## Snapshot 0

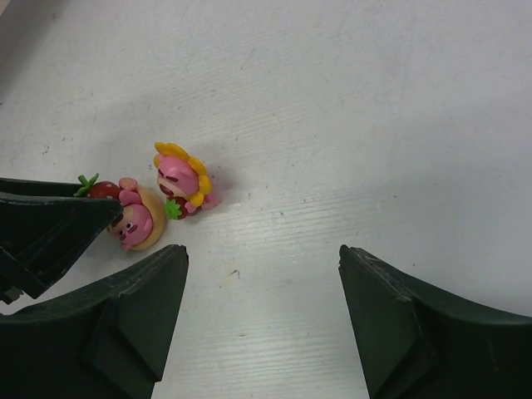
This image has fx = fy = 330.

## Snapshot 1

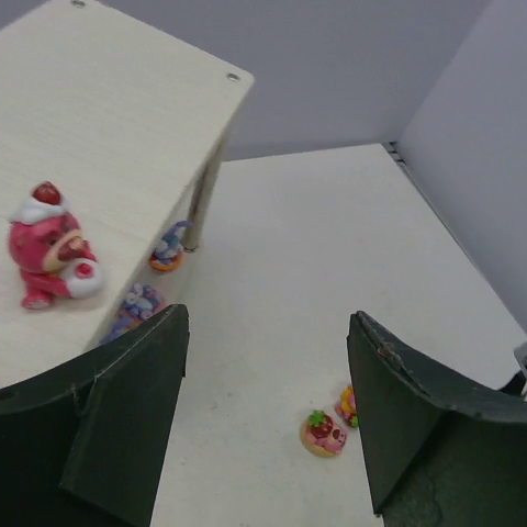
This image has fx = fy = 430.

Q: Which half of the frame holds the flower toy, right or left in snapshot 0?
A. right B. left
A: B
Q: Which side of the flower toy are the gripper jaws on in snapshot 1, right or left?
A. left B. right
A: B
